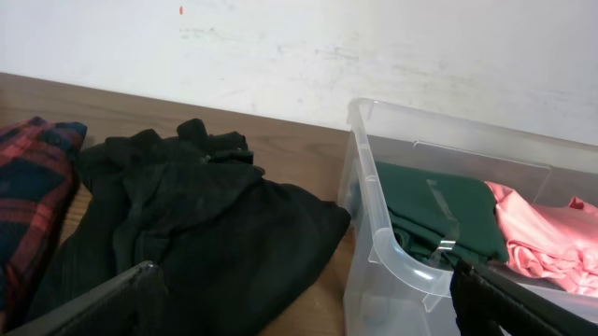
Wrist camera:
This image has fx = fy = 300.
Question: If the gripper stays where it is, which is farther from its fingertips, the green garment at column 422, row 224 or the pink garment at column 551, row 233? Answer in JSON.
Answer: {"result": "pink garment"}

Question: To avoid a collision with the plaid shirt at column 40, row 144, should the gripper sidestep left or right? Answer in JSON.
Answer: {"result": "right"}

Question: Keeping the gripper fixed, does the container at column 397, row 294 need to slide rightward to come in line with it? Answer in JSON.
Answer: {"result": false}

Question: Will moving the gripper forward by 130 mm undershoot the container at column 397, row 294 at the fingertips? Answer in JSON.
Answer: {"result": false}

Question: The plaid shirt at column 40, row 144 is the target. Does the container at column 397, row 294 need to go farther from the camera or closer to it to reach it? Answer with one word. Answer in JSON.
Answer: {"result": "farther"}

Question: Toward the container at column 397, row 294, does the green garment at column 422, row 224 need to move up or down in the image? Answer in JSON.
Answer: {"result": "down"}

